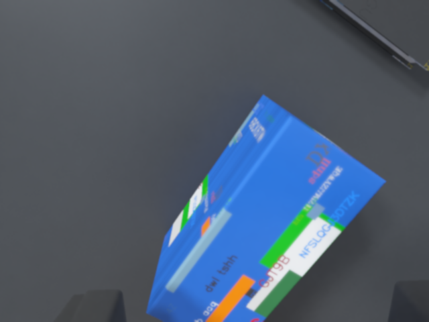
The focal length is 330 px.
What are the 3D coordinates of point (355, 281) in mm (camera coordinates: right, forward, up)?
(65, 150, -56)

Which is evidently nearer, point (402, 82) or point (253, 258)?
point (253, 258)

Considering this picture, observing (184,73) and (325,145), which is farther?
(184,73)

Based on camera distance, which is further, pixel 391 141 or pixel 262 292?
pixel 391 141

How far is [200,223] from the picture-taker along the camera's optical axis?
0.100 m

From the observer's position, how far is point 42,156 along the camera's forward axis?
5.10 inches

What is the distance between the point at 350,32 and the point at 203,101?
0.058 m

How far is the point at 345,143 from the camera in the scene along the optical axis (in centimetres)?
13.0

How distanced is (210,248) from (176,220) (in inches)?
1.89

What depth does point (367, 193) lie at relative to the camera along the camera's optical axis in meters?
0.087

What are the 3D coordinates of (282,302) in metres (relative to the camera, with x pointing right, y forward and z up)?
(0.032, 0.153, -0.067)

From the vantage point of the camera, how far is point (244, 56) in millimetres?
119

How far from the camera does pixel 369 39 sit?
0.117 metres

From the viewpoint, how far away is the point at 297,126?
0.081 metres

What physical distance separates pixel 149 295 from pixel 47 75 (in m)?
0.104

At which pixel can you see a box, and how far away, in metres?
(258, 221), 0.089 metres

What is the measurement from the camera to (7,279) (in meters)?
0.147

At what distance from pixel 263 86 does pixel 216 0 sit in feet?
0.112
